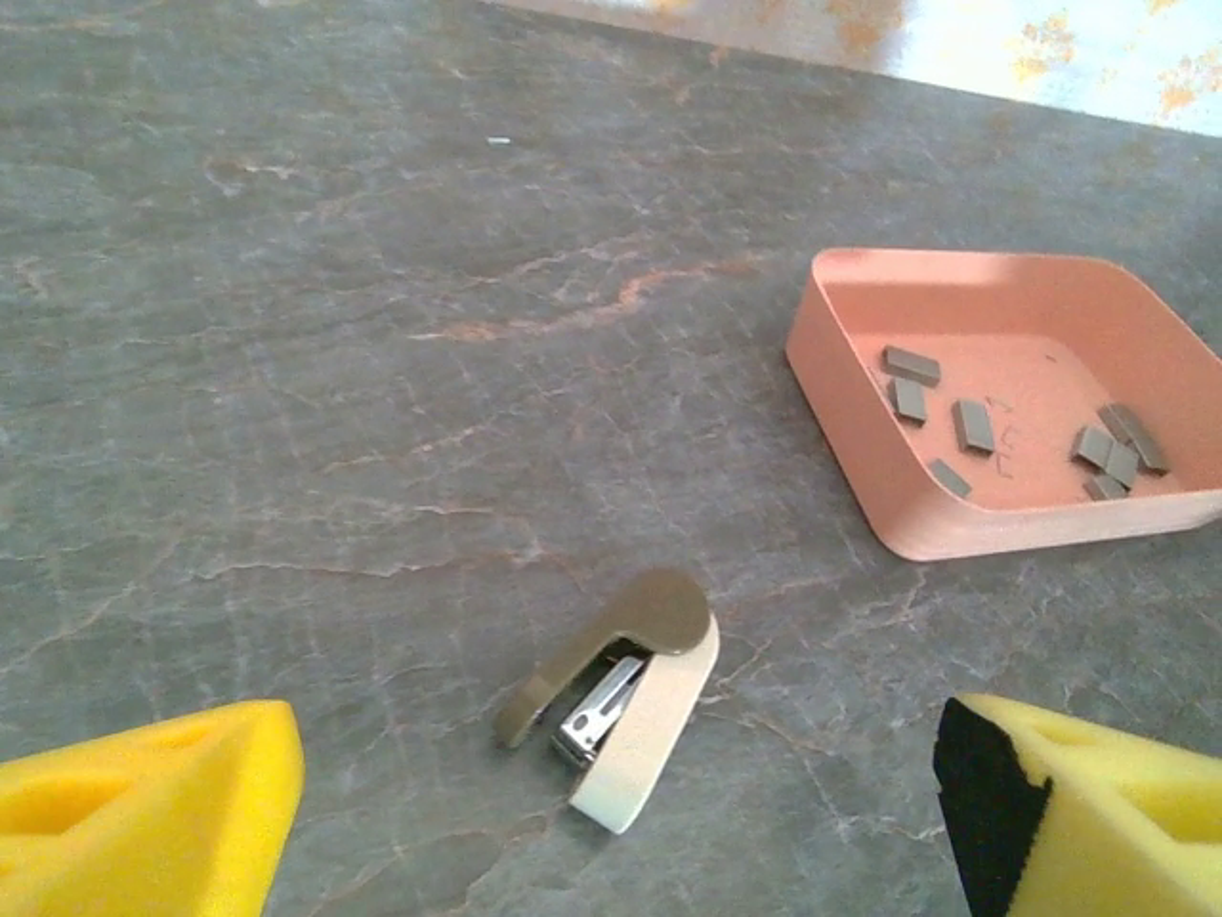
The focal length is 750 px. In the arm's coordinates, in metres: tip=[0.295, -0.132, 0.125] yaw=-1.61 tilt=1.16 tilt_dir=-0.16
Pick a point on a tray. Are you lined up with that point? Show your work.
Tray: at (846, 426)
Spot straight below the gripper: (494, 900)
Error right in the image: about 0.116 m
Error up in the image: about 0.157 m
Image right, in the arm's axes = (cos(yaw), sin(yaw)) = (cos(-1.61), sin(-1.61)) = (-0.039, -0.999)
Image up, in the arm's axes = (-sin(yaw), cos(yaw)) = (0.999, -0.039)
Move = error right * image right + error up * image up = 0.116 * (-0.039, -0.999) + 0.157 * (0.999, -0.039) = (0.152, -0.122) m
Target = tip + move = (0.295, -0.132) + (0.152, -0.122) = (0.447, -0.254) m
Length of the move = sqrt(0.152^2 + (-0.122)^2) = 0.195 m
Lined up (within 0.02 m)? 0.195 >= 0.02, so no
